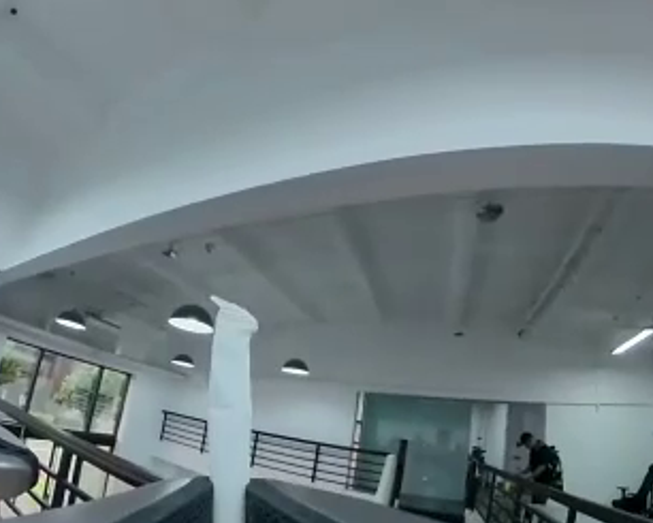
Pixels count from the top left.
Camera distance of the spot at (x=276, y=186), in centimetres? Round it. 140 cm
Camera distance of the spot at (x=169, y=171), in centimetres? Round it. 177 cm
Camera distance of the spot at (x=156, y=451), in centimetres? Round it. 730 cm
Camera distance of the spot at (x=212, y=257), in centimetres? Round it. 505 cm
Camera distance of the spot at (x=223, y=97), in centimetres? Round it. 199 cm
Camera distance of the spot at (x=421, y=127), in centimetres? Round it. 129 cm
